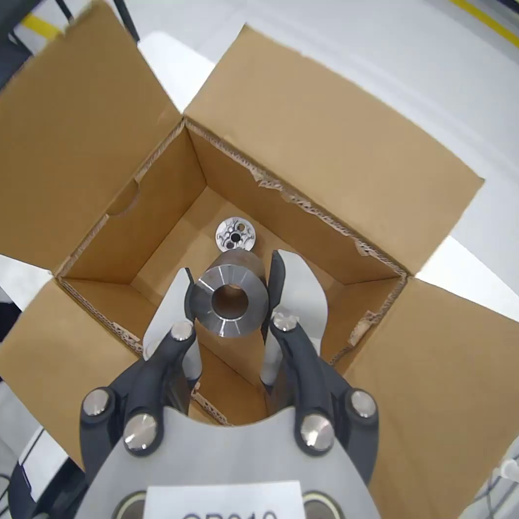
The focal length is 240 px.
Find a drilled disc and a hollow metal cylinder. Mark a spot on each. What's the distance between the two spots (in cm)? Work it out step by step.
Drilled disc: at (235, 237), depth: about 35.6 cm
Hollow metal cylinder: at (230, 302), depth: about 11.3 cm
Difference across the image: about 5.0 cm
Depth difference = 35.6 - 11.3 = 24.3 cm
Straight-line distance = sqrt(difference across the image^2 + depth difference^2) = sqrt(5.0^2 + 24.3^2) = 24.8 cm
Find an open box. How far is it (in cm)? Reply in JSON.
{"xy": [305, 146], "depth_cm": 24.4}
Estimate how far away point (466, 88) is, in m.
1.158
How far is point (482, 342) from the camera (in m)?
0.180
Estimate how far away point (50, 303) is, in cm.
24.5
